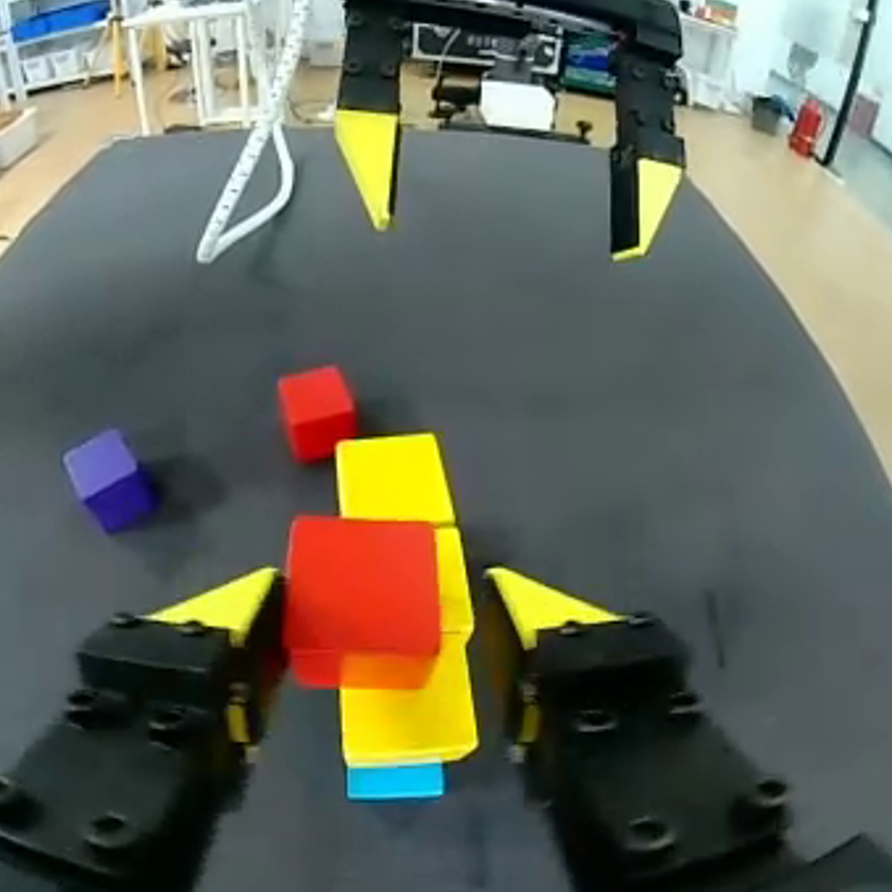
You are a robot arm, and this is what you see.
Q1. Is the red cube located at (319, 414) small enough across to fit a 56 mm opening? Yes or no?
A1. Yes

